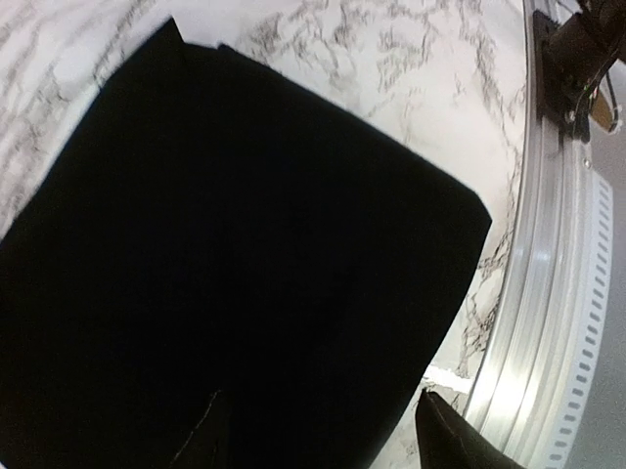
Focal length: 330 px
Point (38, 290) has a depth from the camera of 0.134 meters.
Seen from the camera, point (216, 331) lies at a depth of 0.148 meters.
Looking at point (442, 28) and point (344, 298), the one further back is point (442, 28).
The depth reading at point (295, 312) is 0.157 meters.
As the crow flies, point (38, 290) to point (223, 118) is 0.143 meters.
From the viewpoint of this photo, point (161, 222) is 0.157 meters away.
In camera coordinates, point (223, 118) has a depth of 0.171 meters.
